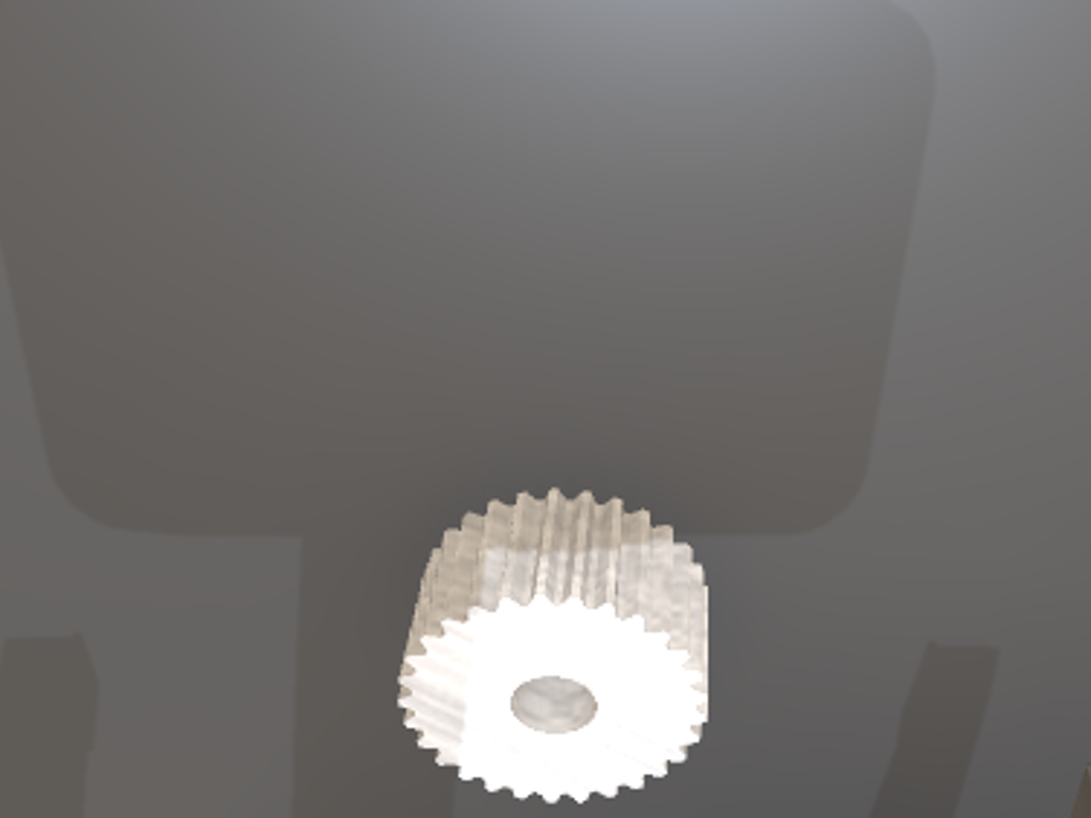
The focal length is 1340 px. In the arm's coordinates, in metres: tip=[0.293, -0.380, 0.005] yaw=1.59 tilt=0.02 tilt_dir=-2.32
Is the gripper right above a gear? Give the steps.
Gear: at (570, 619)
Where the gripper would land: (557, 485)
Gap right in the picture ~ 0.003 m
Gap up in the picture ~ -0.003 m
Picture right, in the arm's axes = (cos(yaw), sin(yaw)) = (cos(1.59), sin(1.59)) = (-0.019, 1.000)
Picture up, in the arm's axes = (-sin(yaw), cos(yaw)) = (-1.000, -0.019)
Move = gap right * picture right + gap up * picture up = 0.003 * (-0.019, 1.000) + (-0.003) * (-1.000, -0.019) = (0.003, 0.003) m
Goal = tip + move = (0.293, -0.380) + (0.003, 0.003) = (0.296, -0.377) m
Length of the move = sqrt(0.003**2 + 0.003**2) = 0.004 m
Lined up (within 0.02 m)? 0.004 < 0.02, so yes
